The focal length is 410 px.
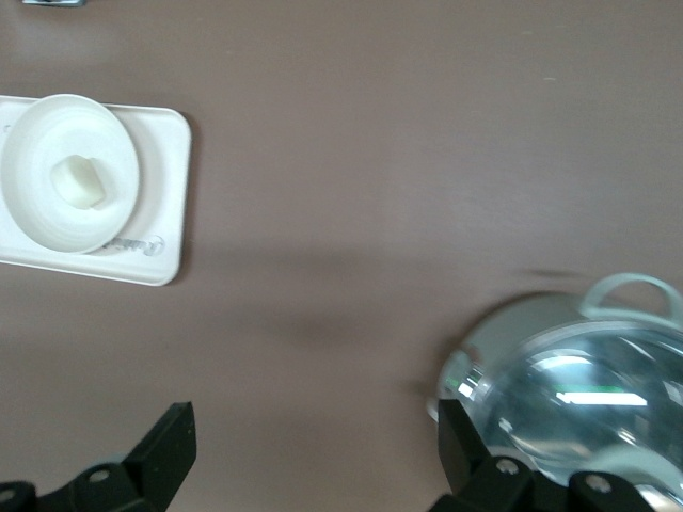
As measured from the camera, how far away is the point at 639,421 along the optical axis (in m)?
0.394

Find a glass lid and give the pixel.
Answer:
(582, 404)

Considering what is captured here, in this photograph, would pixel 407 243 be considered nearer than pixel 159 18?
Yes

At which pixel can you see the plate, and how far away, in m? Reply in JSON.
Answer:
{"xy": [42, 139], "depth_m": 0.533}

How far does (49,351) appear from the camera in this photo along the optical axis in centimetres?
56.1

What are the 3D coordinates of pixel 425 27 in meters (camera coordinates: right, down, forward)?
(0.090, -0.257, 0.456)

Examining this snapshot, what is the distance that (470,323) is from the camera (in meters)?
0.466

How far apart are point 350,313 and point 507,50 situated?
339 millimetres

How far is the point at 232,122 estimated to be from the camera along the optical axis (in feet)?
1.641

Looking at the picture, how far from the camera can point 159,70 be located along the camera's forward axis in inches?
20.18

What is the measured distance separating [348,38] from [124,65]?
11.37 inches

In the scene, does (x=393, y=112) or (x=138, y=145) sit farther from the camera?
(x=138, y=145)

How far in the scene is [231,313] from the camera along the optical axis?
0.515m

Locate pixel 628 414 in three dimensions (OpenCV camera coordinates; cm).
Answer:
(27.6, 15.2, 39.7)

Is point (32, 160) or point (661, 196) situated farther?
point (32, 160)

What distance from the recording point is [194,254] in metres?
0.518

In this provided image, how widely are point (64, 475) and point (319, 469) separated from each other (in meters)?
0.364

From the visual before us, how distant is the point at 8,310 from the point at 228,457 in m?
0.370

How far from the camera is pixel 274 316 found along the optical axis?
19.89 inches
